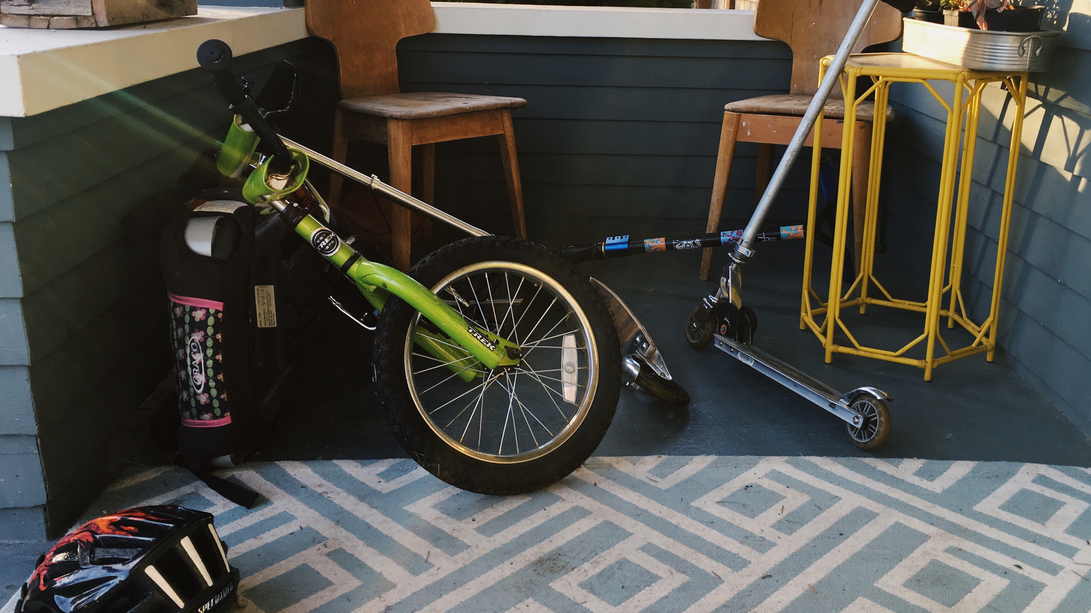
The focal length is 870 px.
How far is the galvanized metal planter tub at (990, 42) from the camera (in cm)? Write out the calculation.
Opposite edges: (902, 41), (1053, 54)
Real size ~ 31.7 cm
Size in the image = sqrt((1053 - 902)**2 + (54 - 41)**2) = 152 px
Depth = focal length * real size / size in the image = 870 * 31.7 / 152 = 181.4 cm
